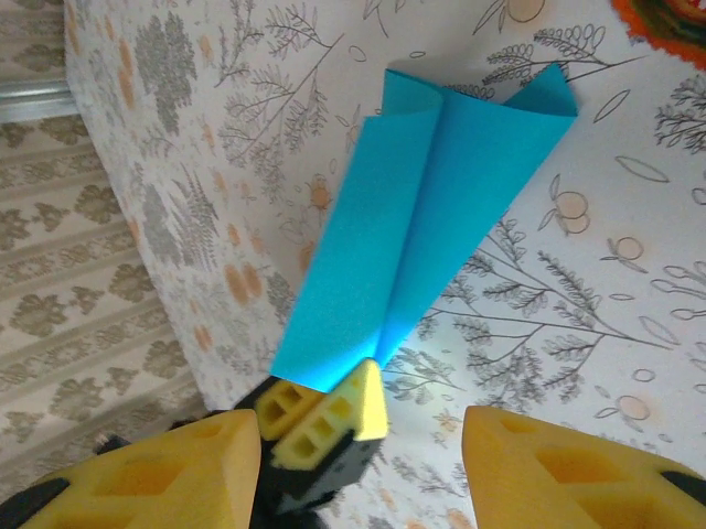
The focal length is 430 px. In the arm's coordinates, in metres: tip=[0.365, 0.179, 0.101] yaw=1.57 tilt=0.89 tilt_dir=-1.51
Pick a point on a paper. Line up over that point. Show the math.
Paper: at (430, 209)
Going straight down, the gripper lands at: (566, 289)
Gap right in the picture: about -0.050 m
Gap up in the picture: about 0.017 m
Picture right, in the arm's axes = (cos(yaw), sin(yaw)) = (cos(1.57), sin(1.57)) = (0.001, 1.000)
Picture up, in the arm's axes = (-sin(yaw), cos(yaw)) = (-1.000, 0.001)
Move = gap right * picture right + gap up * picture up = -0.050 * (0.001, 1.000) + 0.017 * (-1.000, 0.001) = (-0.017, -0.050) m
Target = tip + move = (0.365, 0.179) + (-0.017, -0.050) = (0.348, 0.129) m
Length of the move = sqrt((-0.017)^2 + (-0.050)^2) = 0.053 m
Already lined up (within 0.02 m)? 0.053 >= 0.02, so no
